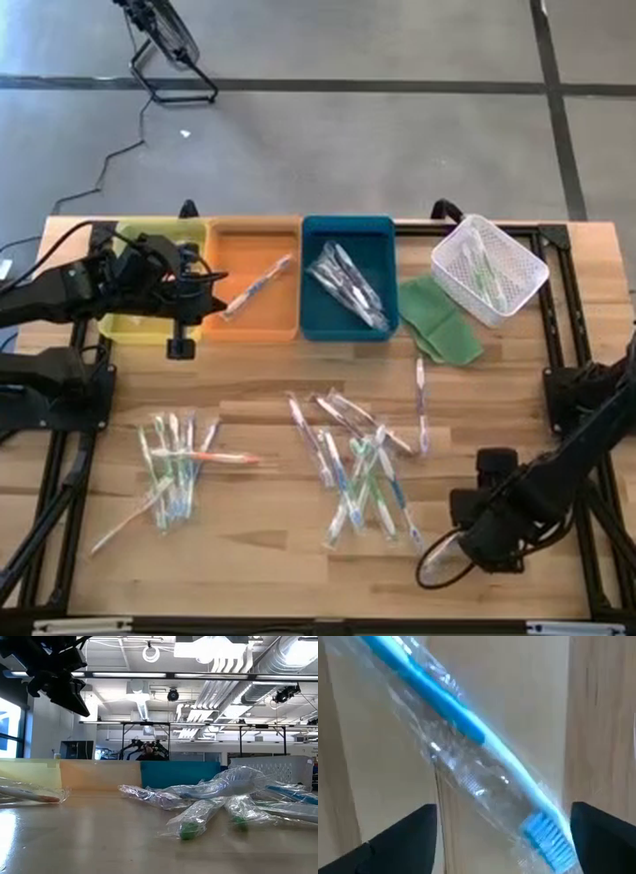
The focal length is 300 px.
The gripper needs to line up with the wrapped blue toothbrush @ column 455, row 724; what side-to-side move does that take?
Best guess: 1.9 cm left.
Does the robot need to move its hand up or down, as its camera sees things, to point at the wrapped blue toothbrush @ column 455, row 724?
Looks like up.
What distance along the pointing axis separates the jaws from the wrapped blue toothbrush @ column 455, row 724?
Around 0.6 cm to go.
